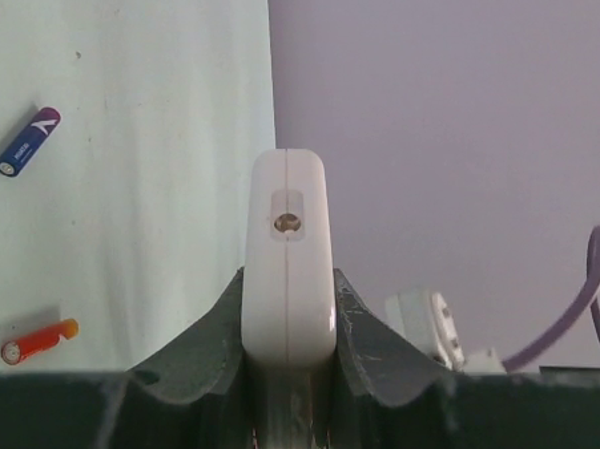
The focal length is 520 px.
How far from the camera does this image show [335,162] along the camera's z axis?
847mm

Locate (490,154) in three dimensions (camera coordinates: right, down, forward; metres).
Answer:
(0.295, -0.109, 0.799)

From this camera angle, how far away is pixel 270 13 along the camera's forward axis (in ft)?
2.745

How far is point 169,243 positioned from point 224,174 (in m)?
0.156

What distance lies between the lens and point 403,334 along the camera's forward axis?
273 mm

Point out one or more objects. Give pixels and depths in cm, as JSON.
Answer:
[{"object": "remote control", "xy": [288, 251], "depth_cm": 10.3}, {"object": "dark blue-purple battery", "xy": [29, 141], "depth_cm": 23.3}, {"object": "red battery", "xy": [37, 340], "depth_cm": 23.7}]

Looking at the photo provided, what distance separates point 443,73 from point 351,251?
1.045ft

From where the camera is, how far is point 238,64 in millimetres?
601

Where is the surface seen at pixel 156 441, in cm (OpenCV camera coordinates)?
(-1.3, 1.9, 4.6)

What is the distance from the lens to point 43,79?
254 mm

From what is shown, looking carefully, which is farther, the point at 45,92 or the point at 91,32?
the point at 91,32

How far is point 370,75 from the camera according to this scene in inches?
32.27

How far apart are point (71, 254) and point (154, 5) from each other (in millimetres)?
208

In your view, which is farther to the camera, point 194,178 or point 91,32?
point 194,178

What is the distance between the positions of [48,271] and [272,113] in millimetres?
549

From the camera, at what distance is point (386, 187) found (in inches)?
32.94

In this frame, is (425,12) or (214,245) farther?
(425,12)

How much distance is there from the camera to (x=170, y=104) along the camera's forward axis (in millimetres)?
407
